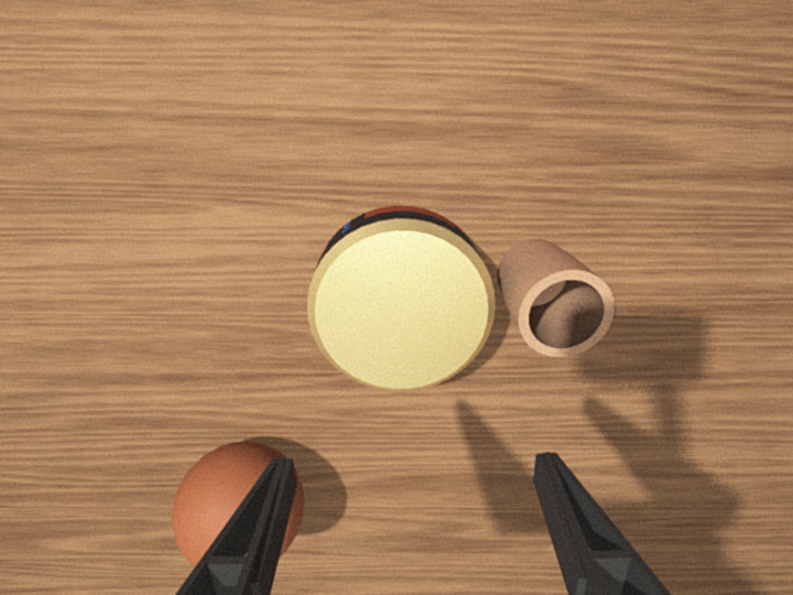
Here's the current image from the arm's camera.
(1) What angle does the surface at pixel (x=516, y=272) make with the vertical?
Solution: 2 degrees
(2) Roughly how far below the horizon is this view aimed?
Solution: 67 degrees
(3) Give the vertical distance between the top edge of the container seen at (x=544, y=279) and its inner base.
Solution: 4 cm
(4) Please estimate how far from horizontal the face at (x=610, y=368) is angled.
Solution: 0 degrees
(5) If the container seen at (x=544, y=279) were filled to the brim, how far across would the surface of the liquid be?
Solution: 3 cm
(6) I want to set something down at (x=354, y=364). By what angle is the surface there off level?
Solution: 0 degrees
